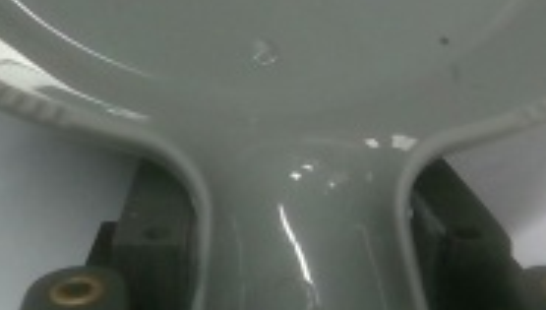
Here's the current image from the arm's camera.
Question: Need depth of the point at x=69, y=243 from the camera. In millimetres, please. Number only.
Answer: 105

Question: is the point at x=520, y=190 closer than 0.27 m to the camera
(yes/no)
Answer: Yes.

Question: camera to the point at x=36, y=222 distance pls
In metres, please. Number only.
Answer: 0.109

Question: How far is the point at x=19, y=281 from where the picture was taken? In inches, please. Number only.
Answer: 4.7

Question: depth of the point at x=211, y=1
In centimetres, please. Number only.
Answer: 13.0

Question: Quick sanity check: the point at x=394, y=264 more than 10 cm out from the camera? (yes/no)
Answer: No.

